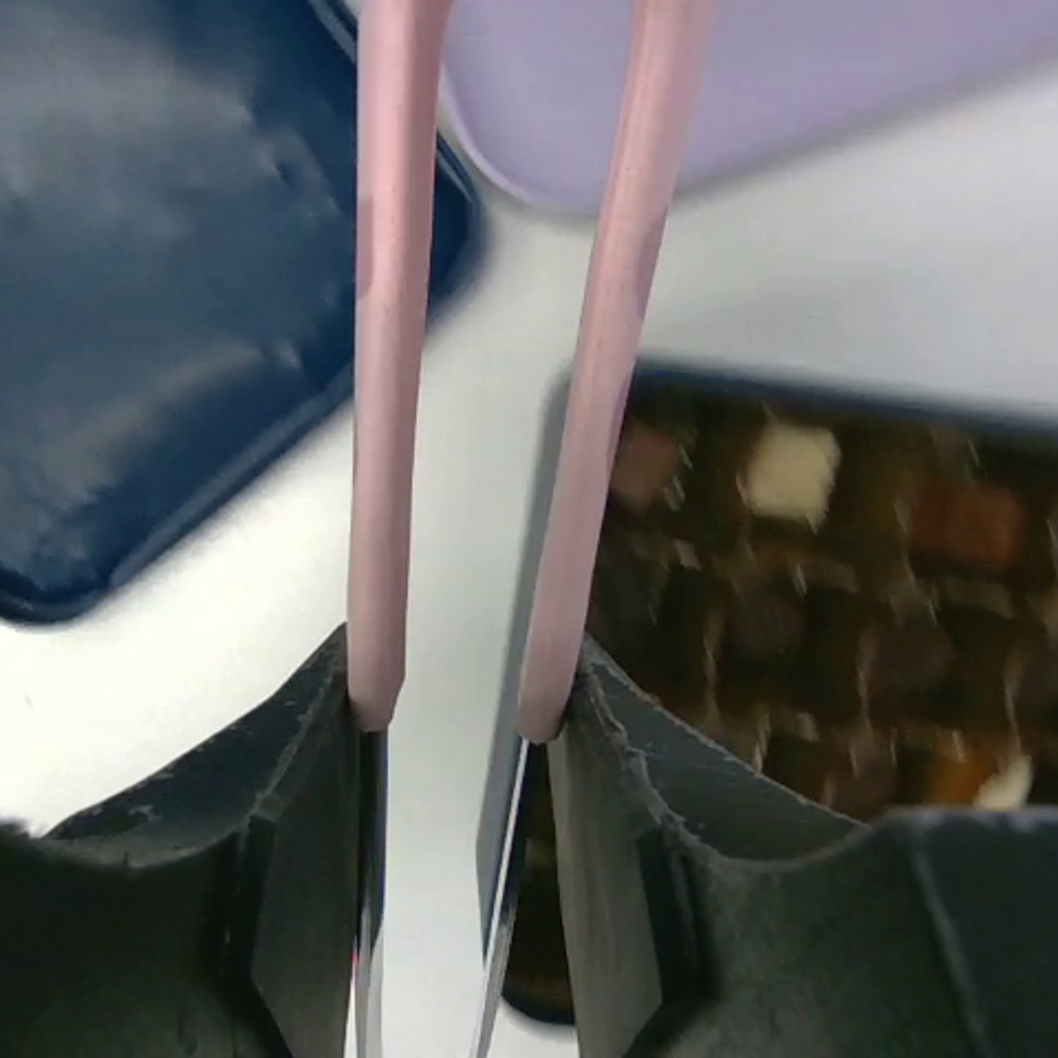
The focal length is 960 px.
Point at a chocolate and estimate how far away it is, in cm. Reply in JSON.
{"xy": [970, 516], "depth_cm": 25.2}
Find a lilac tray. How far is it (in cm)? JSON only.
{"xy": [827, 65], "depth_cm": 25.6}
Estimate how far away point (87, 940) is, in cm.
4.6
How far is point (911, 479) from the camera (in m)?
0.248
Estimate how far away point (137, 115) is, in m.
0.251
